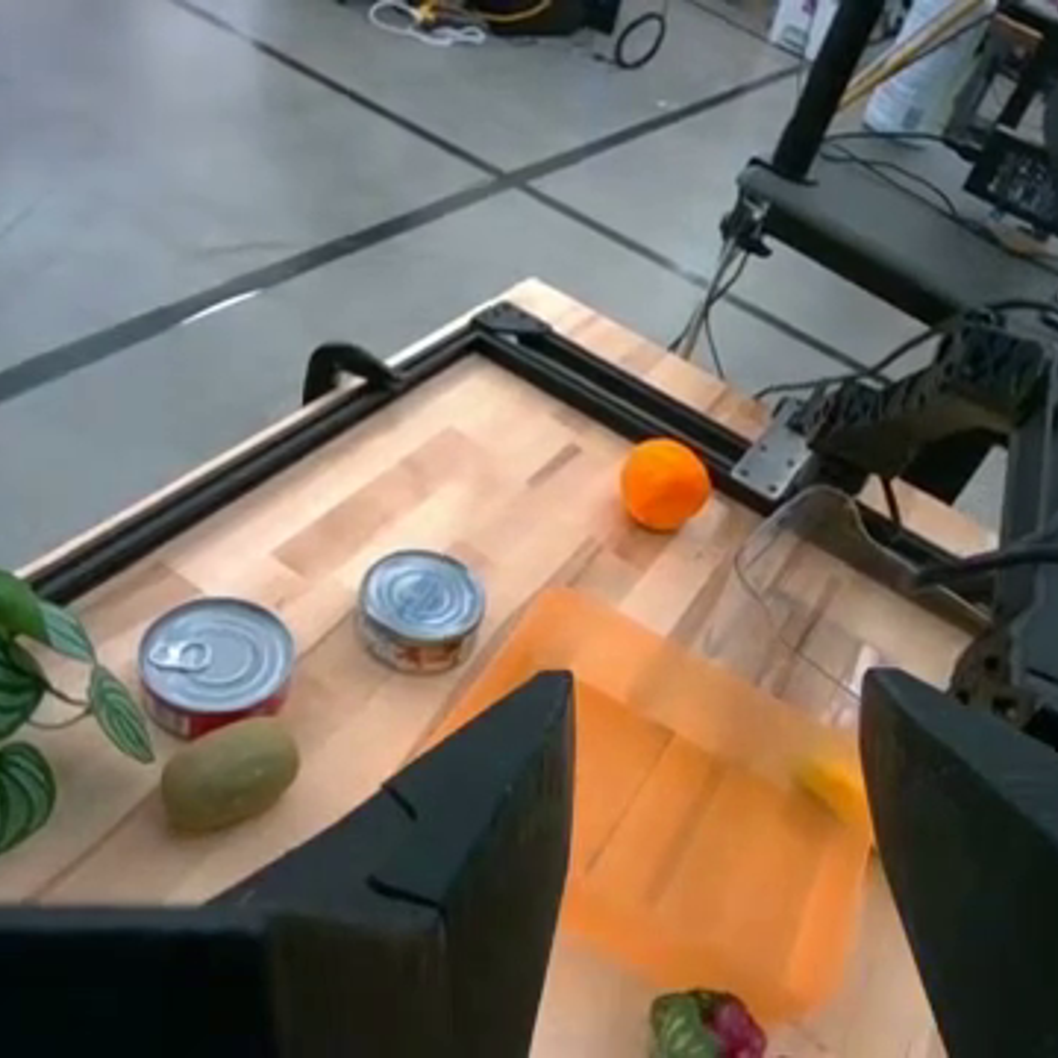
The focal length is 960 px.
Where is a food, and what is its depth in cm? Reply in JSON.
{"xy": [230, 774], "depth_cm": 50.1}
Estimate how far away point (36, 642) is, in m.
0.472
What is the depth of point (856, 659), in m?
0.786
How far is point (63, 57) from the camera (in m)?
2.852
